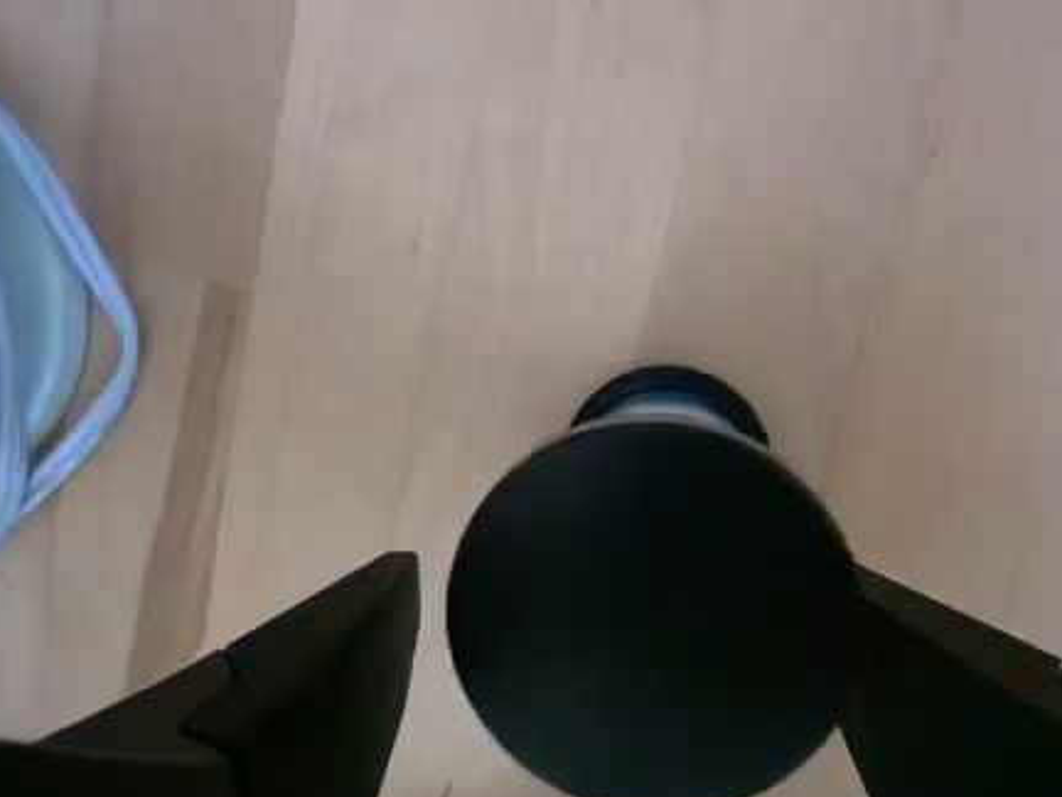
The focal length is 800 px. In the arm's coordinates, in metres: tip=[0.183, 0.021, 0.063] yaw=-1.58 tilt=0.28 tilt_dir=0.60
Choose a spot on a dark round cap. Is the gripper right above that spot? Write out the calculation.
Dark round cap: pixel (655, 598)
Going straight down, the gripper lands at: (611, 589)
Gap right in the picture ≈ 0.006 m
Gap up in the picture ≈ 0.005 m
Picture right, in the arm's axes = (cos(yaw), sin(yaw)) = (cos(-1.58), sin(-1.58)) = (-0.009, -1.000)
Picture up, in the arm's axes = (-sin(yaw), cos(yaw)) = (1.000, -0.009)
Move = gap right * picture right + gap up * picture up = 0.006 * (-0.009, -1.000) + 0.005 * (1.000, -0.009) = (0.005, -0.006) m
New position = tip + move = (0.183, 0.021) + (0.005, -0.006) = (0.188, 0.015) m
Length of the move = sqrt(0.005^2 + (-0.006)^2) = 0.008 m
Lined up (within 0.02 m)? 0.008 < 0.02, so yes
